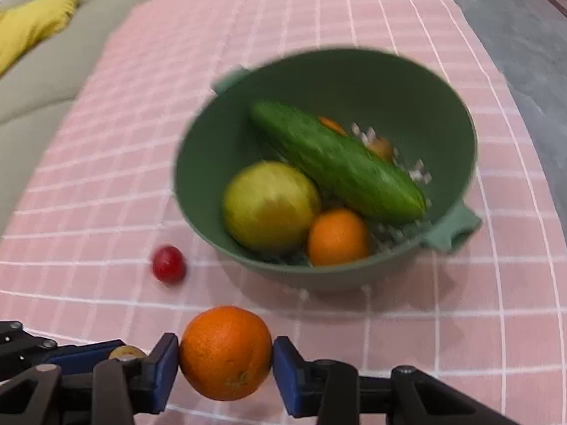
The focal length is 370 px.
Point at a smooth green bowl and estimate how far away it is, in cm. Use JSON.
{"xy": [446, 121], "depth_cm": 20.3}
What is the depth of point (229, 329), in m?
0.132
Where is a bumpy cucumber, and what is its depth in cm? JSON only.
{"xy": [337, 161], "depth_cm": 21.2}
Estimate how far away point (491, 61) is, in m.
0.286
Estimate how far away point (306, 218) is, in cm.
23.0
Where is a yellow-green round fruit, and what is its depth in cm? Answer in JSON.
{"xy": [271, 206], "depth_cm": 22.9}
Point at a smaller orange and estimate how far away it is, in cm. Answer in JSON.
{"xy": [339, 236], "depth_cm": 21.4}
